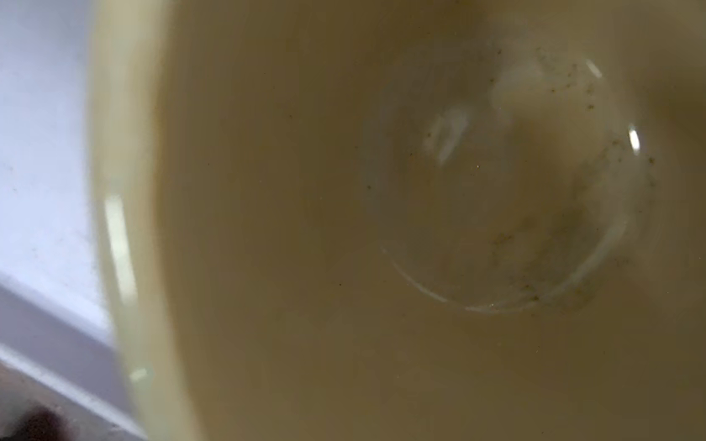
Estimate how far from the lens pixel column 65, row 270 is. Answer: Somewhere near 12.2 centimetres.
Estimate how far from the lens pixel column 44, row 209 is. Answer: Somewhere near 12.1 centimetres.
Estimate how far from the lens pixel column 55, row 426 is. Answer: Somewhere near 12.8 centimetres.
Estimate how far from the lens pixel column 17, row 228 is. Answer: Somewhere near 12.1 centimetres.
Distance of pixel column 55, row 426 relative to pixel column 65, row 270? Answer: It comes to 3.5 centimetres.
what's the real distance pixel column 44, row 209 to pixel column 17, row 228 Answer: 0.7 centimetres or so.
